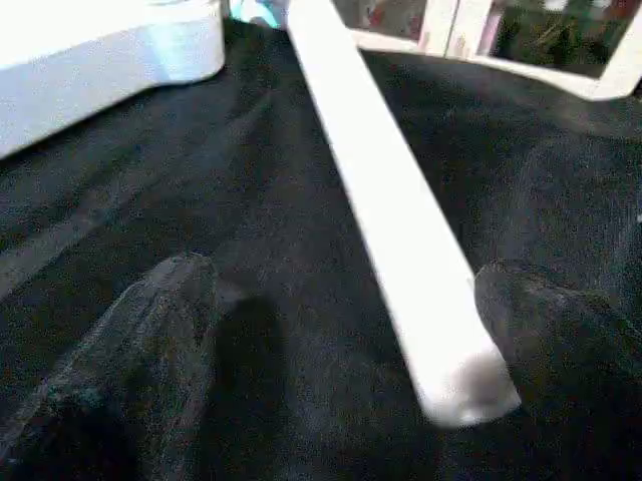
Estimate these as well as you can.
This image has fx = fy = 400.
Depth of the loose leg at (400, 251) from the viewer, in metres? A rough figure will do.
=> approx. 0.12 metres
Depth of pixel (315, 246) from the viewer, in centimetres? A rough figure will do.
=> approx. 15 centimetres
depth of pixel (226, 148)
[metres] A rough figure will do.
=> approx. 0.19 metres
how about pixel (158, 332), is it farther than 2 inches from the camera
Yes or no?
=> yes
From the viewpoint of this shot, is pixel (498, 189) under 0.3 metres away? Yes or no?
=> yes
